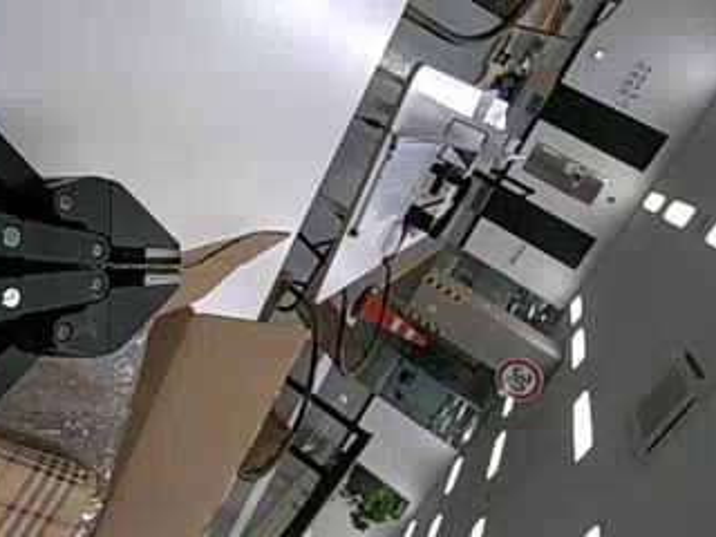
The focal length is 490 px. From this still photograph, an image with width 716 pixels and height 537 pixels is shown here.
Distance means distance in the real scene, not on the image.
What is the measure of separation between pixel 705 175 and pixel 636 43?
11.205 feet

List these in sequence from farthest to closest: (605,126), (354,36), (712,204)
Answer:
(605,126), (712,204), (354,36)

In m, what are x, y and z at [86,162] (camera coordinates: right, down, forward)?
(-0.148, -0.058, 0.268)

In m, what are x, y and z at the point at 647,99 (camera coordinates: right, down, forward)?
(5.169, -3.020, 8.390)

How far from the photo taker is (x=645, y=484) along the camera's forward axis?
10.909ft

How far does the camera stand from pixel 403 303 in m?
8.748

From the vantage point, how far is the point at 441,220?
1.441 meters

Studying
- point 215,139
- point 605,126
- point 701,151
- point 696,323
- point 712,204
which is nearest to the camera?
point 215,139

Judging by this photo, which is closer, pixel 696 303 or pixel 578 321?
pixel 696 303

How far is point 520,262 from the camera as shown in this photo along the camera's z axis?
9480 millimetres

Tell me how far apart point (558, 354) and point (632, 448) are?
4.247 metres

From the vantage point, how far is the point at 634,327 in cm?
538.2

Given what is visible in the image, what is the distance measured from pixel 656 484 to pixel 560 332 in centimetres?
587.3

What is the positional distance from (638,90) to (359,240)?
9325 mm

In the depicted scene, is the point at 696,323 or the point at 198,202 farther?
the point at 696,323

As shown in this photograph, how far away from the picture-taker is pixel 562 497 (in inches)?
177.07

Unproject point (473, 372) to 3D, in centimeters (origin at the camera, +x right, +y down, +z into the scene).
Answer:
(256.5, 231.5, 1068.8)

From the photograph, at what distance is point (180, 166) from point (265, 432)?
1481 millimetres

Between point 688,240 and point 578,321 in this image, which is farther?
point 578,321

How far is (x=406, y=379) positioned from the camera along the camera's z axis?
35.983 ft

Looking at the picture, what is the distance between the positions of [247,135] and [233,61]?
0.219 ft

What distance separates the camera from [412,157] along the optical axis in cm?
117.0

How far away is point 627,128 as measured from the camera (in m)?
8.583
